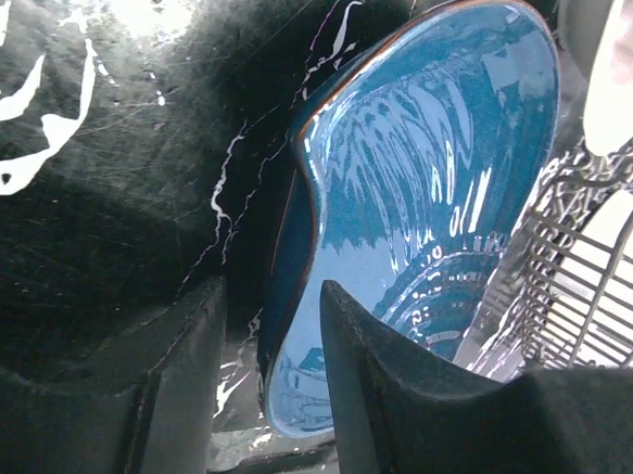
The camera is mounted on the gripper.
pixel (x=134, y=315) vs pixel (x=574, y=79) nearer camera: pixel (x=134, y=315)
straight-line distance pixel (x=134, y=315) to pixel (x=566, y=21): 0.209m
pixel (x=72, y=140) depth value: 0.094m
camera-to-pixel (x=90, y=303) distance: 0.117m
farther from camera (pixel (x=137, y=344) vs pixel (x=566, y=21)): pixel (x=566, y=21)
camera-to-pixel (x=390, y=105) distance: 0.149m
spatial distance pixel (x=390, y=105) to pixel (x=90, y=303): 0.105m
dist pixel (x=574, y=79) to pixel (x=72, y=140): 0.262m
